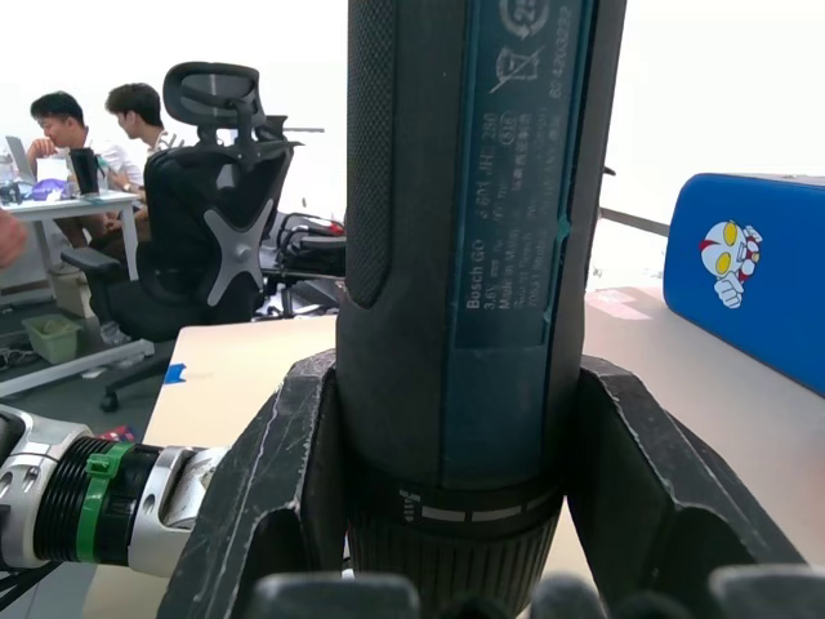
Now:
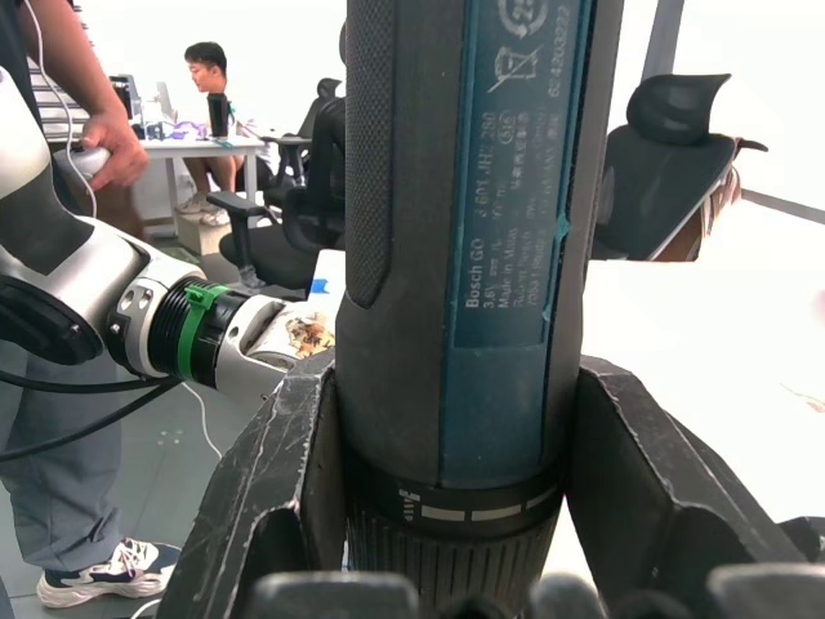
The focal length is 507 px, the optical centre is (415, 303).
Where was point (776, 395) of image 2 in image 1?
hidden
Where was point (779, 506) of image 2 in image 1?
hidden
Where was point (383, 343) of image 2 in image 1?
on the gripper
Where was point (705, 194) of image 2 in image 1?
hidden
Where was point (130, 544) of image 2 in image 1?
out of view
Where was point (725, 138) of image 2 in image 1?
hidden
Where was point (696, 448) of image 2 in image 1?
on the gripper
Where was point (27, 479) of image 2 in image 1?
out of view
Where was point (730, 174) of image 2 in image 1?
hidden
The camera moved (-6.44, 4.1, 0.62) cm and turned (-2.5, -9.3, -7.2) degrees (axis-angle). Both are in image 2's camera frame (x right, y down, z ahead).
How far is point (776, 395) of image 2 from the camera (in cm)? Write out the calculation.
Match in image 1: hidden, so can't triangulate
Depth ≈ 39.4 cm
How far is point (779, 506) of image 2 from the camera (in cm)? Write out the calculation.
Match in image 1: hidden, so can't triangulate
Depth ≈ 28.0 cm
